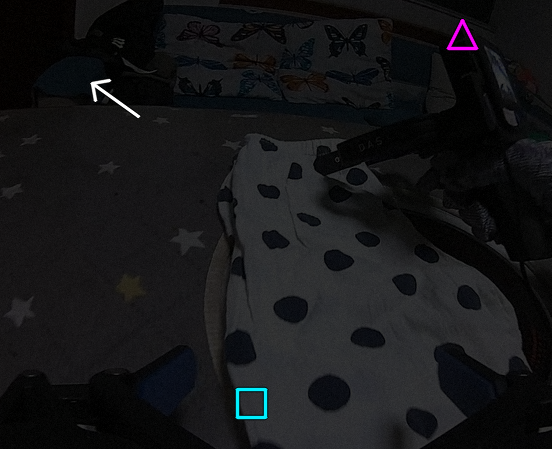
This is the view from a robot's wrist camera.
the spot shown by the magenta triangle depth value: 24.5cm
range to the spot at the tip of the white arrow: 123.8cm
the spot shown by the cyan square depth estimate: 17.7cm
